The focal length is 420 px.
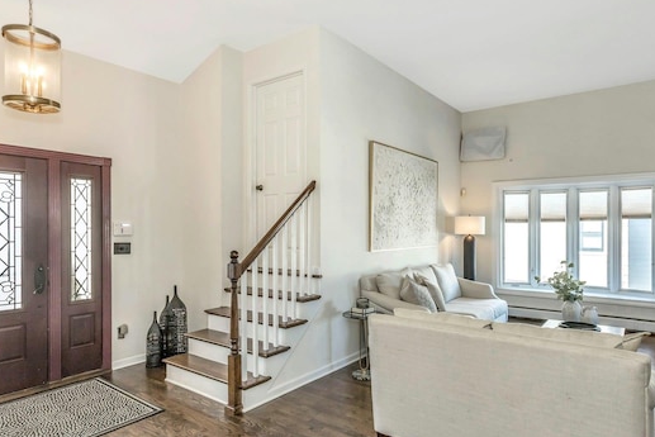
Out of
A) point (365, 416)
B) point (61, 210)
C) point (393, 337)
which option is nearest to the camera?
point (393, 337)

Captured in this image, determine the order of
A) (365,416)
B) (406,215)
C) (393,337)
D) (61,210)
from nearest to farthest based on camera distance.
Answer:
1. (393,337)
2. (365,416)
3. (61,210)
4. (406,215)

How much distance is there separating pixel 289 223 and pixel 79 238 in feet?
6.49

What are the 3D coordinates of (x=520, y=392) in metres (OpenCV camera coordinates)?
(0.93, 0.84, 2.01)

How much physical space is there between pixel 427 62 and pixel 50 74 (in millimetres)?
3686

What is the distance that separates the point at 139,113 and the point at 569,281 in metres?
4.75

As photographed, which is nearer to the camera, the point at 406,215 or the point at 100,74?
the point at 100,74

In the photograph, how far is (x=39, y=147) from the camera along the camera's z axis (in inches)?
150

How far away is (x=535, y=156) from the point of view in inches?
237

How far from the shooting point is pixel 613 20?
3739 mm

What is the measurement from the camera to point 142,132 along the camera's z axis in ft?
14.8

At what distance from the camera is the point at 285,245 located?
3.86 metres

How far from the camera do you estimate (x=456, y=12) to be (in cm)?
367

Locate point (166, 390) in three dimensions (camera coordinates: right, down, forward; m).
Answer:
(-1.35, 1.45, 3.64)

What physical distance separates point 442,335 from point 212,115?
3.34 metres

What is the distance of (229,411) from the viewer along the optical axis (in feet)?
10.4

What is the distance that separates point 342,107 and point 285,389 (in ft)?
8.79

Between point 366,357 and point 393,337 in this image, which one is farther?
point 366,357

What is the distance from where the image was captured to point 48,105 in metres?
2.59

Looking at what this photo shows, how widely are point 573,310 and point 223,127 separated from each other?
3.96m

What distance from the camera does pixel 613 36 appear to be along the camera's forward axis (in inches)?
159

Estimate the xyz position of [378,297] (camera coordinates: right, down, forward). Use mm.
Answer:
(501, 768, 4119)
